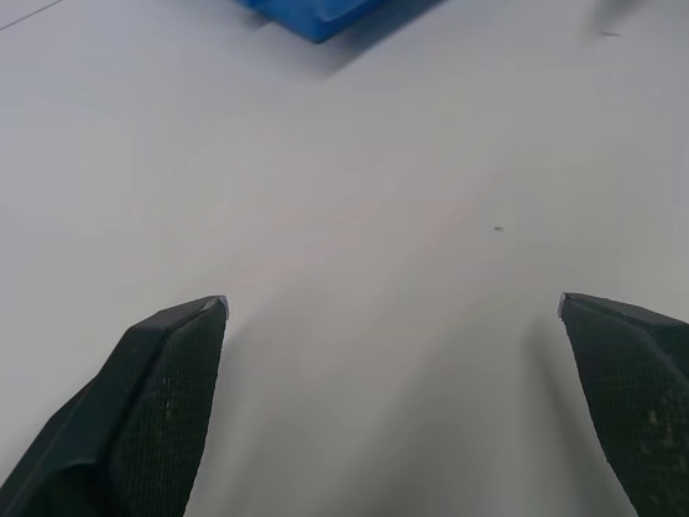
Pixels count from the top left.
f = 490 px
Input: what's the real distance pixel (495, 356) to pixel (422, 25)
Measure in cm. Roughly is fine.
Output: 15 centimeters
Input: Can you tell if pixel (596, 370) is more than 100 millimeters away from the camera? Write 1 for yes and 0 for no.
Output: 0
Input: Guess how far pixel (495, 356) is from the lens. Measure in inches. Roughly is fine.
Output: 5 inches
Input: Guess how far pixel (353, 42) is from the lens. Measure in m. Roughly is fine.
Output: 0.20 meters
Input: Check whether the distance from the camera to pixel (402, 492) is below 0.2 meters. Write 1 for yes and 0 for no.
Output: 1
